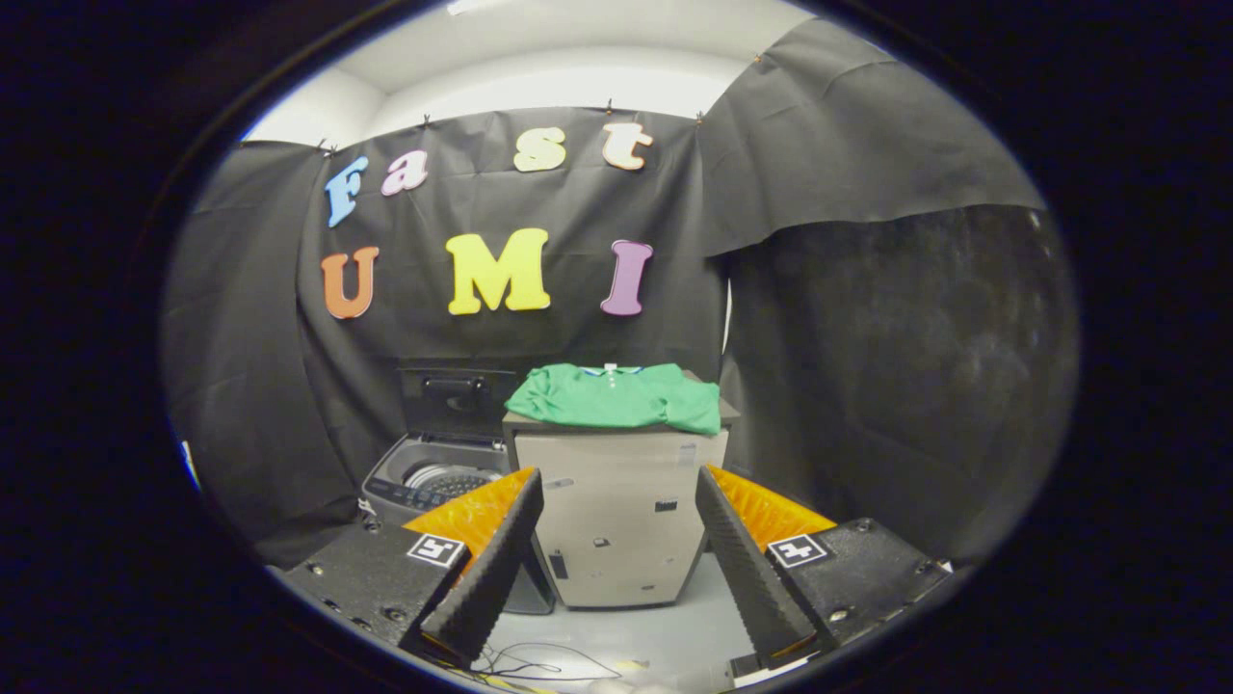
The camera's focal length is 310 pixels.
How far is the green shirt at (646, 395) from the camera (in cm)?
53.2
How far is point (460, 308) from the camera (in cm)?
95.1
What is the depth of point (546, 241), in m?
0.955
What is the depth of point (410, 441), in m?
0.673
